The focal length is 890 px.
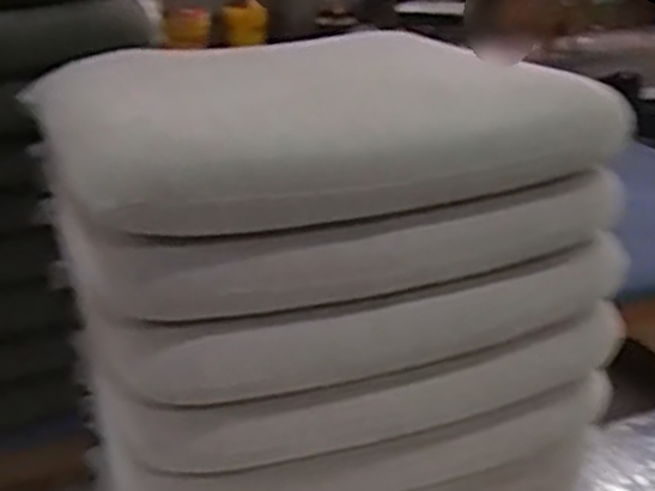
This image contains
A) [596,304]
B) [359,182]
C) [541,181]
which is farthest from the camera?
[596,304]

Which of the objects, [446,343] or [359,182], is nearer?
[359,182]

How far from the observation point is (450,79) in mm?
734

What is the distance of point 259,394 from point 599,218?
31.2cm

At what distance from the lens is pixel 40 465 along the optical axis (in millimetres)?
1281

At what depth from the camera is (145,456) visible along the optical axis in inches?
26.51

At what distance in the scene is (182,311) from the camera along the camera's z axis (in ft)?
2.021

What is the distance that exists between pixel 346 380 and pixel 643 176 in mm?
1397

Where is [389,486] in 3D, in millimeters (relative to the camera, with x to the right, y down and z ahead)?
(52, 201, 744)

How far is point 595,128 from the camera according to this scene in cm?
69.0

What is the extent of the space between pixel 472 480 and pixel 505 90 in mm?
343

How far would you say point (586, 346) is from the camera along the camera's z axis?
76.9 centimetres

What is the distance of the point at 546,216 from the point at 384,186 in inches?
5.78

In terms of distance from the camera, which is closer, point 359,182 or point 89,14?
point 359,182

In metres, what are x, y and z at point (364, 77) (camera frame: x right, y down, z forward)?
(0.031, -0.141, 0.751)

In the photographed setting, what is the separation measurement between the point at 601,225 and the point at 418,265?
7.11 inches

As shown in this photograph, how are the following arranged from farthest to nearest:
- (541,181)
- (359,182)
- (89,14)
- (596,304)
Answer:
1. (89,14)
2. (596,304)
3. (541,181)
4. (359,182)

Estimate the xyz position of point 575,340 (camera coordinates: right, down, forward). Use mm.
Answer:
(212, 81, 759)

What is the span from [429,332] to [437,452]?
12.8 cm

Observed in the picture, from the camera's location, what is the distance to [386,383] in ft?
2.238

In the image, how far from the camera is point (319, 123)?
64.9cm

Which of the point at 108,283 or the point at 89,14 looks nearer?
the point at 108,283

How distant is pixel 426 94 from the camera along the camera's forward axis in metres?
0.712
